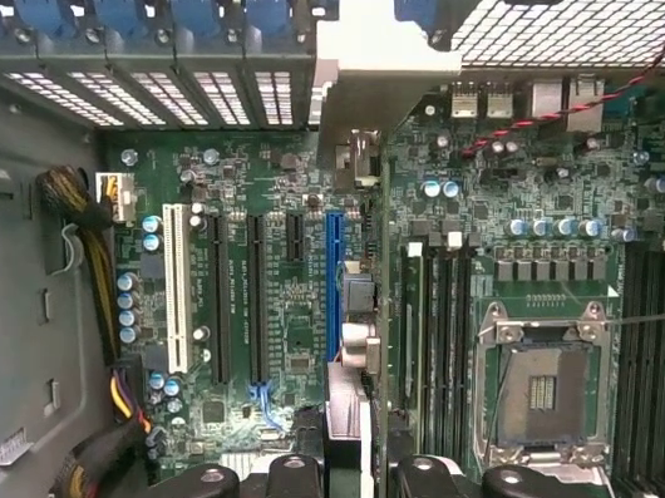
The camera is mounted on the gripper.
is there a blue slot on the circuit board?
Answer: yes, there's a long blue slot on the green board.
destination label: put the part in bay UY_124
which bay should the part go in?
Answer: bay UY_124
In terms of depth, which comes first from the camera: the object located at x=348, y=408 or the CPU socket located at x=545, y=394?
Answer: object located at x=348, y=408
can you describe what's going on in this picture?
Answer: it's a view from above into an open computer case with a green motherboard inside. there are white, black and blue expansion slots, memory slots, a cpu socket and some bundled cables on the left. black gripper fingers show at the bottom edge, and a card stands upright near the middle.
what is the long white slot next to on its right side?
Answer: it's next to a long black slot.
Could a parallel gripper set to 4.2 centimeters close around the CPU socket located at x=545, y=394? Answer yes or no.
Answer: no
